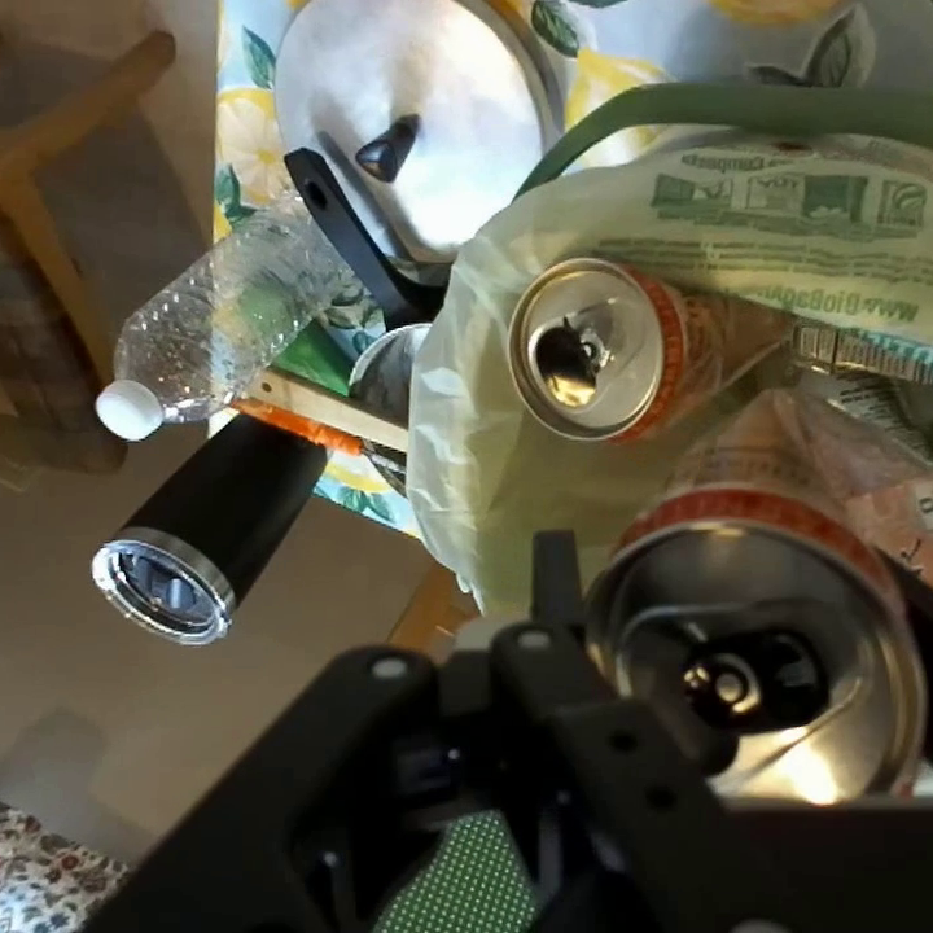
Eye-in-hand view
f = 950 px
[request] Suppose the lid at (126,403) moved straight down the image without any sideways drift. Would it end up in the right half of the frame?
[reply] no
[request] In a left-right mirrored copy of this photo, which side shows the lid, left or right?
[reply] right
